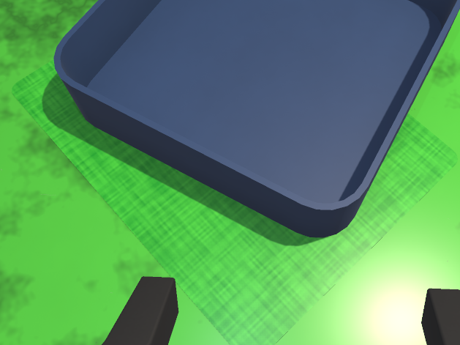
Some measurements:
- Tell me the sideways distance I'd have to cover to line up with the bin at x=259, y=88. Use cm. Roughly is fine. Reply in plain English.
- I need to move sideways to line up with the bin, and the move is 4 centimetres left.
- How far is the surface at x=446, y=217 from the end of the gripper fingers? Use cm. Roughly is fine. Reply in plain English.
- The distance separating the surface at x=446, y=217 from the fingertips is 29 centimetres.
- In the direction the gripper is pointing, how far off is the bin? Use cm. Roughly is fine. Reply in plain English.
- In the pointing direction, the distance still to close between the jaws and the bin is 31 centimetres.
